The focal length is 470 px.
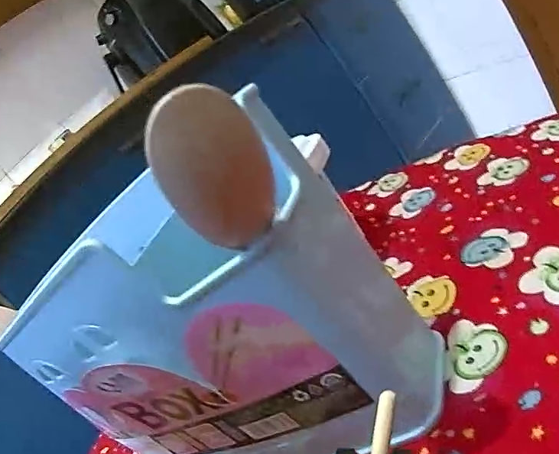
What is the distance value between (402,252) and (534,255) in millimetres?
96

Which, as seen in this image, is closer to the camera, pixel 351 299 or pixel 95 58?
pixel 351 299

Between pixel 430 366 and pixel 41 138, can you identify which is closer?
pixel 430 366

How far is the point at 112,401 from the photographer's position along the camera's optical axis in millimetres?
195

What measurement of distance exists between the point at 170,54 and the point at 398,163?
0.62m

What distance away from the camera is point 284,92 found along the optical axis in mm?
972

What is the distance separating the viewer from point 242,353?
16.2cm

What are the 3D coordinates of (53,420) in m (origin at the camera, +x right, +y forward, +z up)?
(-0.354, 0.605, -0.261)

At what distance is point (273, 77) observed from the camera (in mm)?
961

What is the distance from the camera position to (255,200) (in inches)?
4.91

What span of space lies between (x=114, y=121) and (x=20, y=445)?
0.52 m

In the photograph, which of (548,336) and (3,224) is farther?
(3,224)

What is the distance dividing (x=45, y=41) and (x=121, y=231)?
1.25 m

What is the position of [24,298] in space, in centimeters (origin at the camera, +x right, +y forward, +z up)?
(-38.4, 62.2, -8.0)

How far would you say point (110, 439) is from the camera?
1.245ft

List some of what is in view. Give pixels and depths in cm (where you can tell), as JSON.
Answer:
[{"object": "pale spoon", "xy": [207, 165], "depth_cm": 11.1}, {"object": "blue cabinet", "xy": [352, 57], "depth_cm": 112.1}, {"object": "wooden chopstick", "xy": [379, 447]}]

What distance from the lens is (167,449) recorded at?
0.22m

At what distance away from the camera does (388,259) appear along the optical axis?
0.30 metres
